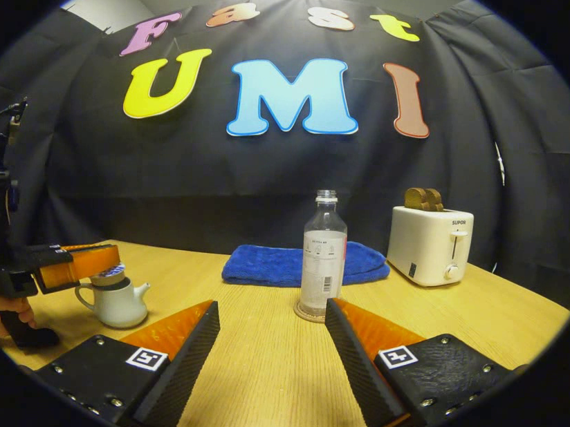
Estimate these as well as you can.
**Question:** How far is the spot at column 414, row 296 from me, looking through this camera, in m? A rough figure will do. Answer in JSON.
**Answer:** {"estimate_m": 0.33}

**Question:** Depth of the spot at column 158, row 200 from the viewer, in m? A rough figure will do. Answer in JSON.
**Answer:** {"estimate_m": 0.58}

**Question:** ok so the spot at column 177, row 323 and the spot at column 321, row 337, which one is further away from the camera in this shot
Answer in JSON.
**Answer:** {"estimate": "spot at column 321, row 337"}

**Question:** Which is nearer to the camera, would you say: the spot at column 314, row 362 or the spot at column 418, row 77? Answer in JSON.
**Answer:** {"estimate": "spot at column 314, row 362"}

